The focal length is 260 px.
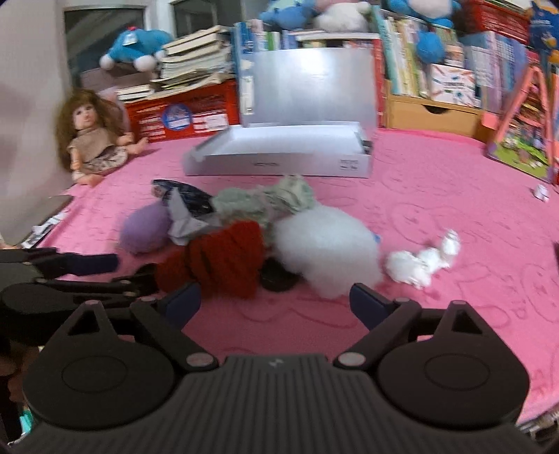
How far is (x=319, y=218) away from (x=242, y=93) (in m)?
0.480

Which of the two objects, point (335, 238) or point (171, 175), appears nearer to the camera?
point (335, 238)

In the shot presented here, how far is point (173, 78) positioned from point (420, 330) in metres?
0.694

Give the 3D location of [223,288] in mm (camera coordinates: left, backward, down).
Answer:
(44, -205, 55)

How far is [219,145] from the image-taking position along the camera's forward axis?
52.7 cm

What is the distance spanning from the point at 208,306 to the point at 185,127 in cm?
60.8

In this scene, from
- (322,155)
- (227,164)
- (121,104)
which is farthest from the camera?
(121,104)

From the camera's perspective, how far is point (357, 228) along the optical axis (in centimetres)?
19.5

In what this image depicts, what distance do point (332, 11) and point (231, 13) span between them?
0.443m

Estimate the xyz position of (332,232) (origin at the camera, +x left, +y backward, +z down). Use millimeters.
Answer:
(-42, -192, 8)

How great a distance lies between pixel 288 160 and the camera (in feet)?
1.211

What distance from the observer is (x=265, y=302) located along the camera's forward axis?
0.634 ft

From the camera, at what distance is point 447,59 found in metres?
0.436

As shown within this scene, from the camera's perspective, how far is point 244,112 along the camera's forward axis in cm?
57.0

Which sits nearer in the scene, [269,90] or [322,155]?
[322,155]

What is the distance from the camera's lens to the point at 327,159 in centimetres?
35.4

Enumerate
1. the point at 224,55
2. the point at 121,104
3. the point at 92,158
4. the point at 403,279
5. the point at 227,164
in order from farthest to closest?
the point at 121,104
the point at 224,55
the point at 92,158
the point at 227,164
the point at 403,279

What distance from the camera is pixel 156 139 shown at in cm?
70.1

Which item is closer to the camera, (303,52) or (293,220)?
(293,220)

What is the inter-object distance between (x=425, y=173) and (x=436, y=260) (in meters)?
0.240

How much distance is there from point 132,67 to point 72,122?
265mm

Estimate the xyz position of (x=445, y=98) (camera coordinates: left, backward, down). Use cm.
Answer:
(-40.8, -47.6, -29.8)

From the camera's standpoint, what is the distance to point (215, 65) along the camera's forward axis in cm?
53.8
